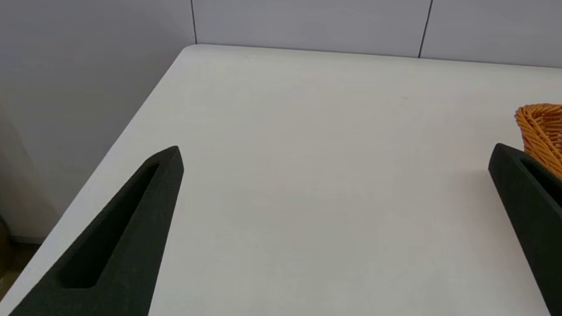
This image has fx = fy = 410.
1. How far away does pixel 89,175 sit from the point where this was shot, in millimetres? No need to be exact. Answer in a sentence.
The camera is 1063 mm from pixel 89,175.
2. What is the depth value of pixel 485,118, in millimetres? No need to be exact. Tell me briefly.
576 mm or so.
3. Check whether the distance from the camera to pixel 502,47 exceeds 600 mm.
Yes.
4. How far is it from pixel 89,175 over to pixel 485,118, in millimetres? No need to be exact. Tell me briefly.
Somewhere around 923 mm.
5. Need depth of pixel 332,157 from the camera. Give it in millimetres. No need to be exact. Tell me briefly.
Close to 490 mm.
6. Let me know whether pixel 503,306 is farther from the camera than 600 mm.
No.
7. Checking: how far is pixel 501,57 from my camera right now, in millimetres? No need to be exact. Answer in a sentence.
The depth is 729 mm.
8. Is the gap between the camera and pixel 408,213 smaller than 700 mm?
Yes.
